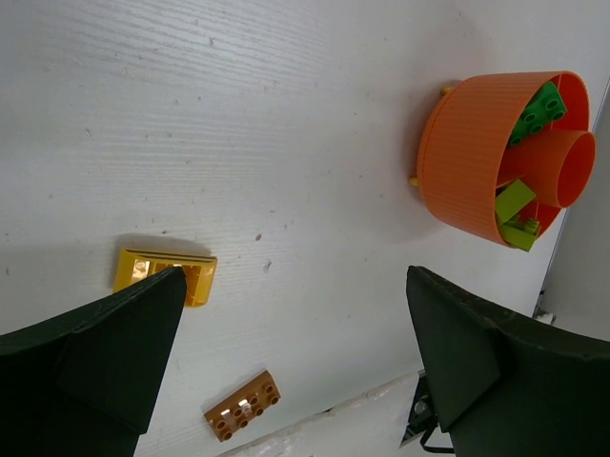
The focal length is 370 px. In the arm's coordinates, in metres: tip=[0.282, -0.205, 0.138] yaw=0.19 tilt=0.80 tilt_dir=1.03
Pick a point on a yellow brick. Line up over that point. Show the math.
Yellow brick: pixel (198, 284)
Going straight down, the gripper lands at: (191, 208)
Gap right in the image ≈ -0.007 m
Gap up in the image ≈ -0.047 m
Image right, in the arm's axes = (cos(yaw), sin(yaw)) = (cos(0.19), sin(0.19)) = (0.982, 0.189)
Image up, in the arm's axes = (-sin(yaw), cos(yaw)) = (-0.189, 0.982)
Move = gap right × image right + gap up × image up = -0.007 × (0.982, 0.189) + (-0.047) × (-0.189, 0.982) = (0.002, -0.047) m
Target = tip + move = (0.282, -0.205) + (0.002, -0.047) = (0.284, -0.252) m
Distance to move = √(0.002² + (-0.047)²) = 0.047 m
Already lined up (within 0.02 m)? 0.047 ≥ 0.02, so no
